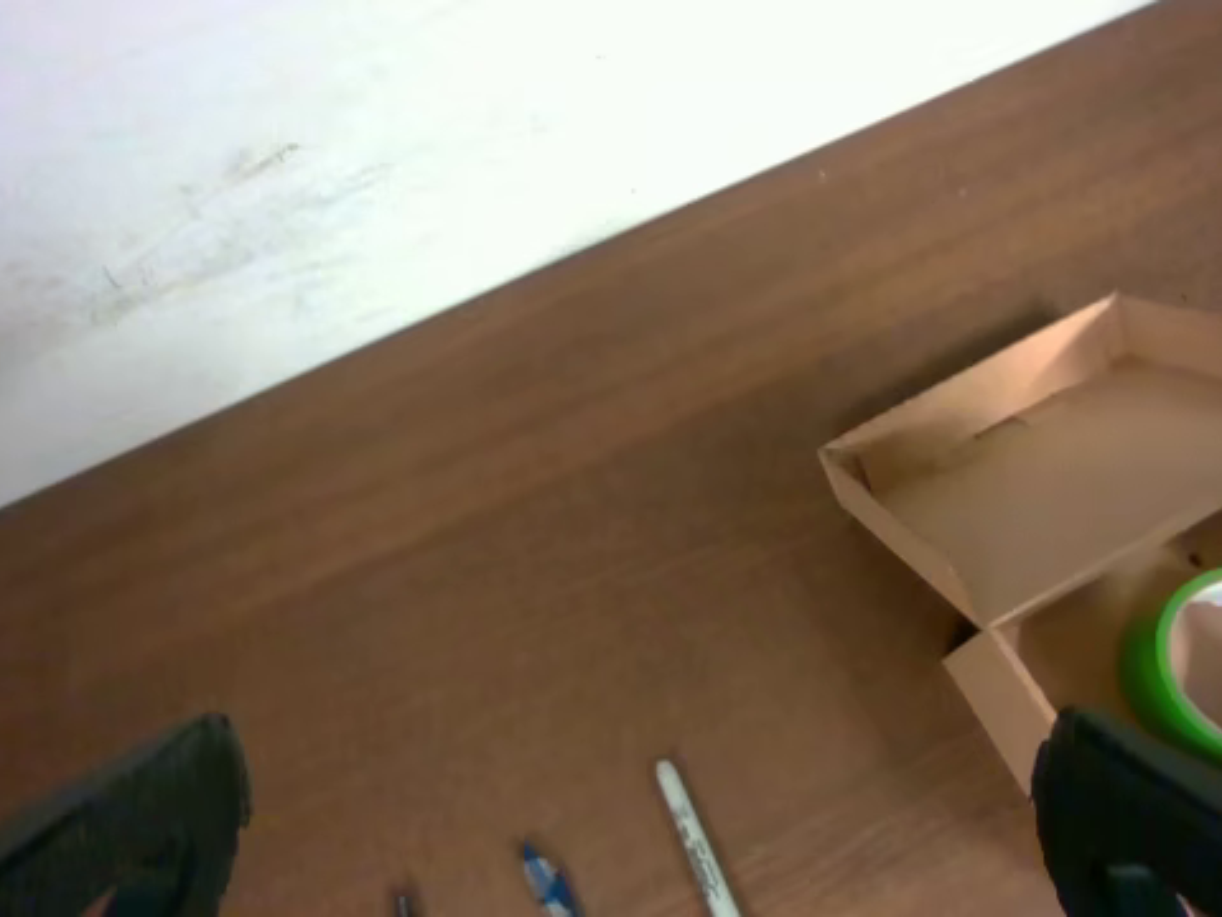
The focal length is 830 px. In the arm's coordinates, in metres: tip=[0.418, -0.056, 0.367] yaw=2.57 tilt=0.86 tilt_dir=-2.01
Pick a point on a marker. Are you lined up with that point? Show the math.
Marker: at (701, 854)
Spot straight below the gripper: (752, 794)
Error right in the image ≈ -0.027 m
Error up in the image ≈ -0.030 m
Image right, in the arm's axes = (cos(yaw), sin(yaw)) = (cos(2.57), sin(2.57)) = (-0.841, 0.541)
Image up, in the arm's axes = (-sin(yaw), cos(yaw)) = (-0.541, -0.841)
Move = error right * image right + error up * image up = -0.027 * (-0.841, 0.541) + (-0.030) * (-0.541, -0.841) = (0.039, 0.011) m
Target = tip + move = (0.418, -0.056) + (0.039, 0.011) = (0.457, -0.045) m
Distance to move = sqrt(0.039^2 + 0.011^2) = 0.041 m
Lined up (within 0.02 m)? 0.041 >= 0.02, so no
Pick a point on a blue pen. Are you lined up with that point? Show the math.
Blue pen: at (535, 864)
Spot straight below the gripper: (752, 794)
Error right in the image ≈ -0.115 m
Error up in the image ≈ -0.036 m
Image right, in the arm's axes = (cos(yaw), sin(yaw)) = (cos(2.57), sin(2.57)) = (-0.841, 0.541)
Image up, in the arm's axes = (-sin(yaw), cos(yaw)) = (-0.541, -0.841)
Move = error right * image right + error up * image up = -0.115 * (-0.841, 0.541) + (-0.036) * (-0.541, -0.841) = (0.116, -0.032) m
Target = tip + move = (0.418, -0.056) + (0.116, -0.032) = (0.534, -0.088) m
Distance to move = sqrt(0.116^2 + (-0.032)^2) = 0.120 m
Lined up (within 0.02 m)? 0.120 >= 0.02, so no
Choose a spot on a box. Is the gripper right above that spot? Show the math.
Box: at (1062, 482)
Spot straight below the gripper: (752, 794)
Error right in the image ≈ 0.160 m
Error up in the image ≈ 0.143 m
Image right, in the arm's axes = (cos(yaw), sin(yaw)) = (cos(2.57), sin(2.57)) = (-0.841, 0.541)
Image up, in the arm's axes = (-sin(yaw), cos(yaw)) = (-0.541, -0.841)
Move = error right * image right + error up * image up = 0.160 * (-0.841, 0.541) + 0.143 * (-0.541, -0.841) = (-0.212, -0.034) m
Target = tip + move = (0.418, -0.056) + (-0.212, -0.034) = (0.206, -0.090) m
Distance to move = sqrt((-0.212)^2 + (-0.034)^2) = 0.215 m
Lined up (within 0.02 m)? 0.215 >= 0.02, so no
